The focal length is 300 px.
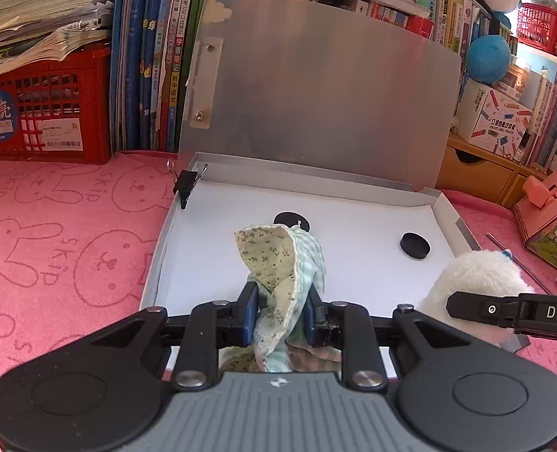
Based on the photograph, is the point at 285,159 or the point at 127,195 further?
the point at 285,159

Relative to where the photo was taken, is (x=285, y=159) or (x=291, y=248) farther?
(x=285, y=159)

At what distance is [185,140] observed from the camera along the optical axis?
0.30 metres

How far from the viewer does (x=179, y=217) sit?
244 millimetres

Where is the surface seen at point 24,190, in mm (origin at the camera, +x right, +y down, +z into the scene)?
(-283, -37, 242)

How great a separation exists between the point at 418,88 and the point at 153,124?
1.042ft

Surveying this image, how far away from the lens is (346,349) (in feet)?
0.24

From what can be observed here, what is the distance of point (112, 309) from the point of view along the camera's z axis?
7.05 inches

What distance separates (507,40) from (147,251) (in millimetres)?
578

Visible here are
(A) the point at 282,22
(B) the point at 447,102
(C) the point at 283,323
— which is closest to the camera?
(C) the point at 283,323

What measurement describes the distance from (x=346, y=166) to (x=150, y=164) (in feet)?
0.75

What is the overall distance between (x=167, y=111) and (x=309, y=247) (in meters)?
0.26

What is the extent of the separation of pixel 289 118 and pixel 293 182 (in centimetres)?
7.1

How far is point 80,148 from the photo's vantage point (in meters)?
0.29

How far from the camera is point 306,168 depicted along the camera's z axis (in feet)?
1.02

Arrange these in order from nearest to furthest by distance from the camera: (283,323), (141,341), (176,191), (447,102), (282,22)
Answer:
(141,341), (283,323), (176,191), (282,22), (447,102)

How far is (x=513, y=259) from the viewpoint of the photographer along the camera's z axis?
0.33 metres

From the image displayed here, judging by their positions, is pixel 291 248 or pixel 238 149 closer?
pixel 291 248

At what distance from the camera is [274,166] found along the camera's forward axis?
0.31m

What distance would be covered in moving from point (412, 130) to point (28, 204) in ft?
1.45

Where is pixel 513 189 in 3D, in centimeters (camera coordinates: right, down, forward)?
(41.9, -6.3, 40.9)

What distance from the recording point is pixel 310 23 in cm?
26.9

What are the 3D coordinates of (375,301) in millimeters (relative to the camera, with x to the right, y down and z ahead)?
(79, 62, 232)
